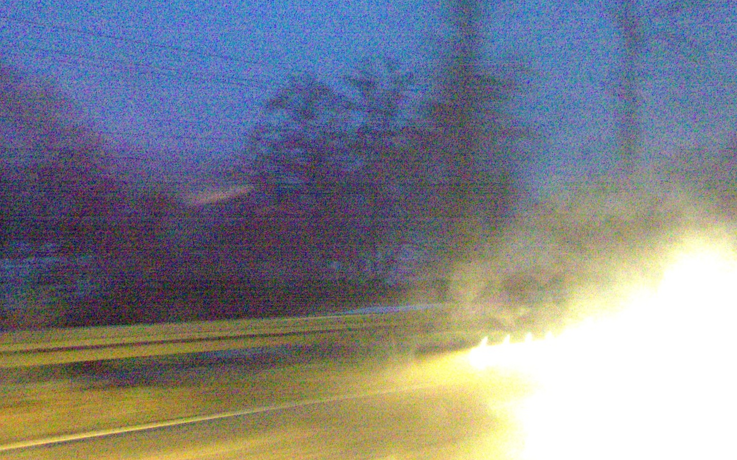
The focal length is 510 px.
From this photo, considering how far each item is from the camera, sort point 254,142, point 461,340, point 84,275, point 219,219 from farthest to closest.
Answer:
point 254,142
point 219,219
point 84,275
point 461,340

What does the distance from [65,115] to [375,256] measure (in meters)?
29.2

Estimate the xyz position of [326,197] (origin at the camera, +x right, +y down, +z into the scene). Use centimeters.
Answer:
(-324, -238, 3992)

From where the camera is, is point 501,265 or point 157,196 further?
point 157,196

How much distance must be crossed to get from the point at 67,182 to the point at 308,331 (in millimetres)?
38922

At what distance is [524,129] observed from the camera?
1112 cm

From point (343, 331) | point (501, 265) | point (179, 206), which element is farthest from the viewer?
point (179, 206)

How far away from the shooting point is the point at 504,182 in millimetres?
10805

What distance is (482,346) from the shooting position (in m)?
7.46

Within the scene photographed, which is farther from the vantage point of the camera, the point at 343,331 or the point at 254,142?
the point at 254,142

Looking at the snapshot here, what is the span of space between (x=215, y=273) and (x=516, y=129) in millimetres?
25199

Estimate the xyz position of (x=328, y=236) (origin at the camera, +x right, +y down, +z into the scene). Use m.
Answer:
(-3.16, 0.49, 40.75)

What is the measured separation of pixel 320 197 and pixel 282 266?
9629 mm

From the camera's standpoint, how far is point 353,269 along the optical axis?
139 ft

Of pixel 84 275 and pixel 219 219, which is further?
pixel 219 219

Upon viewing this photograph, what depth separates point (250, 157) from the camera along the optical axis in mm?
44726

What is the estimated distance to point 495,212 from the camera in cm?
1998

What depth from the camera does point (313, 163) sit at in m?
36.2

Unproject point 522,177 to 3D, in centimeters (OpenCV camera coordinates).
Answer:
(329, -108, 1088)

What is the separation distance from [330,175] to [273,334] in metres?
32.7

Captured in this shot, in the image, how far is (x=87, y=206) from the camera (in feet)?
123

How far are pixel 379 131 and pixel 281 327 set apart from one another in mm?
5928

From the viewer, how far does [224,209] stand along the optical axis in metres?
40.4
